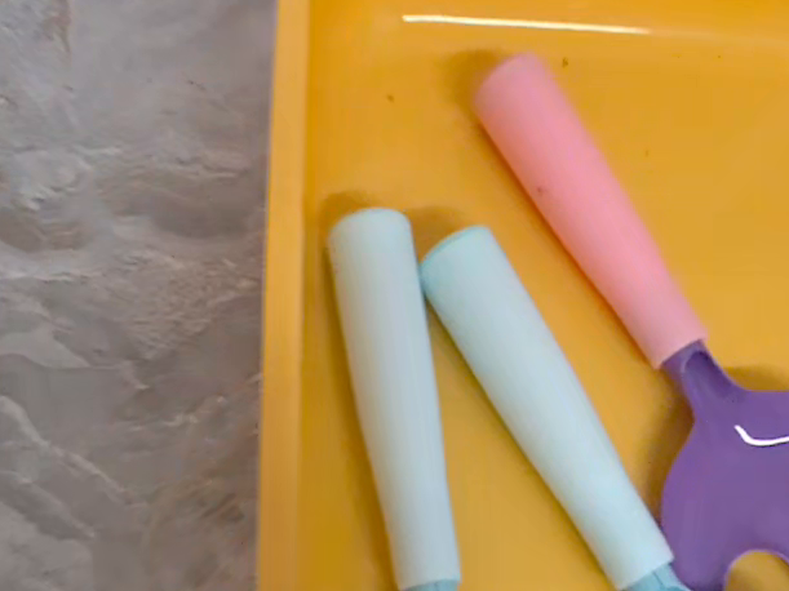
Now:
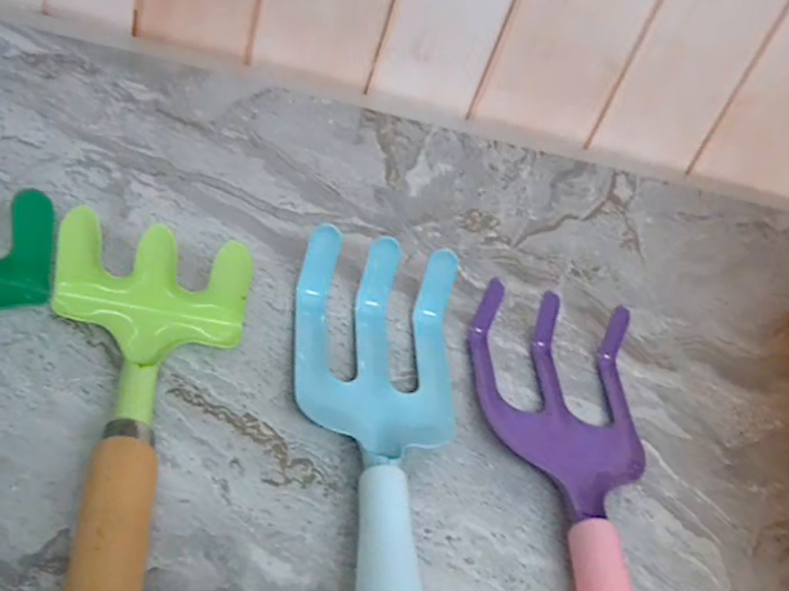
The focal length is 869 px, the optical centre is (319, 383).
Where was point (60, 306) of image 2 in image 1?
out of view
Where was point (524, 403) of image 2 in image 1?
out of view
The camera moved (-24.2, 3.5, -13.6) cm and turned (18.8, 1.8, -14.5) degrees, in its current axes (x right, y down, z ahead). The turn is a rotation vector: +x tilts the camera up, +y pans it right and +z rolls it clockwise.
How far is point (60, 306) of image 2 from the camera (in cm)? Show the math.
In image 1: out of view, so can't triangulate
Depth by eye ≈ 32.9 cm
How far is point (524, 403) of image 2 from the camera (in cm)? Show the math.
In image 1: out of view, so can't triangulate
Depth by eye ≈ 36.4 cm
